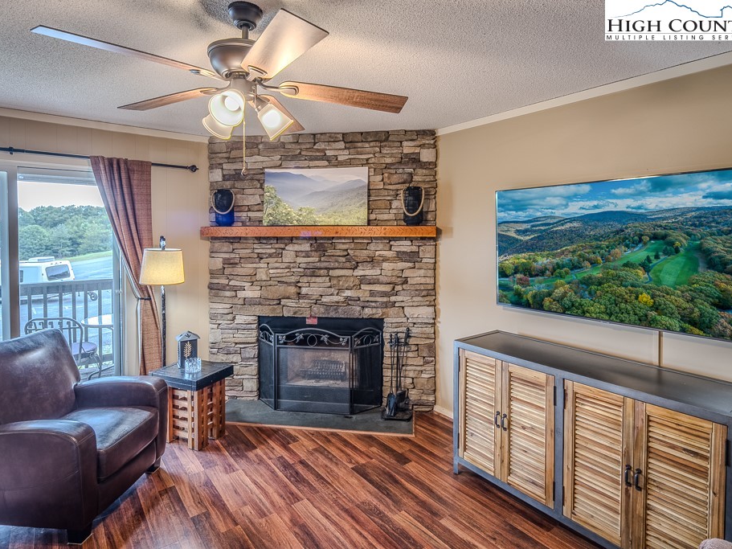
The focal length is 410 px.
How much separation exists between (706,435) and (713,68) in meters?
1.82

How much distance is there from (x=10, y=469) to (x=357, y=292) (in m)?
2.54

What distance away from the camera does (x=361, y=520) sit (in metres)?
2.32

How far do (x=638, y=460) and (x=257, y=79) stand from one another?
7.95 ft

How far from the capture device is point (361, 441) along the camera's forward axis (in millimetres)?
3229

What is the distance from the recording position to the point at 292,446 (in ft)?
10.3

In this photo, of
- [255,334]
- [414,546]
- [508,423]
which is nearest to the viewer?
[414,546]

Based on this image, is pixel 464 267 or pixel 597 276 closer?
pixel 597 276

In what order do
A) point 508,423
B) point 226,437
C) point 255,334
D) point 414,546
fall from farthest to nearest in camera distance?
point 255,334, point 226,437, point 508,423, point 414,546

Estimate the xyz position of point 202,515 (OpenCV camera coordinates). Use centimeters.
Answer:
(-93, 136, 233)

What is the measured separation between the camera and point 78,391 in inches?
106

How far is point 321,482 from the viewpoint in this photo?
2678mm

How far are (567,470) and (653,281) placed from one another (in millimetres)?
1127

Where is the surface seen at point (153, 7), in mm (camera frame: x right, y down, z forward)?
(-861, -1082, 1665)

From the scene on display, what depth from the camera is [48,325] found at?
3.41m

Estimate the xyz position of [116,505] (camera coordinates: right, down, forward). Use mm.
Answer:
(-1453, 1344, 2380)

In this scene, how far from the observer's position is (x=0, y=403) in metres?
2.22

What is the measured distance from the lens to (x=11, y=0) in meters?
1.62

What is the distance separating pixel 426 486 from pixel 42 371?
248 cm

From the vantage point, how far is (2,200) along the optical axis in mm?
3114

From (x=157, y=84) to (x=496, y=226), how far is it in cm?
247

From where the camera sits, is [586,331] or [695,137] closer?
[695,137]

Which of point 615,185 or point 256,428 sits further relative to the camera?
point 256,428
